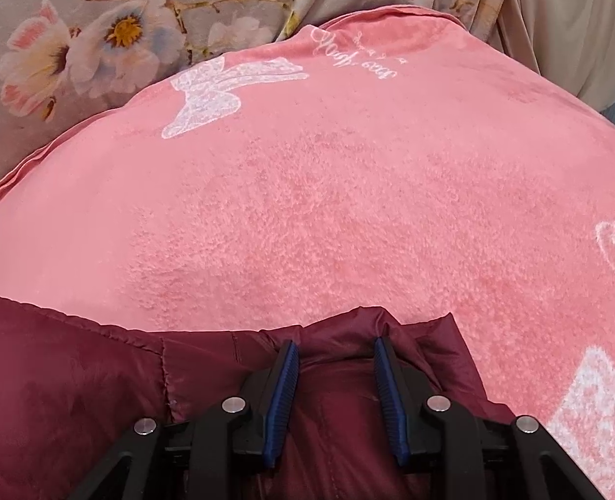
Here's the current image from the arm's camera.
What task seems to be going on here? handling or folding a garment
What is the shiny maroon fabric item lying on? a pink fleece blanket
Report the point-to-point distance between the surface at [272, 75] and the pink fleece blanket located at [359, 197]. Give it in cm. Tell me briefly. Looks like 32.1 centimeters.
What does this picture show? A black gripper with blue pads is at a shiny maroon fabric item lying on a soft pink cloth with white designs, with floral fabric behind it.
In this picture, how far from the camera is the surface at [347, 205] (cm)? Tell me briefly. About 19.0 centimeters from the camera.
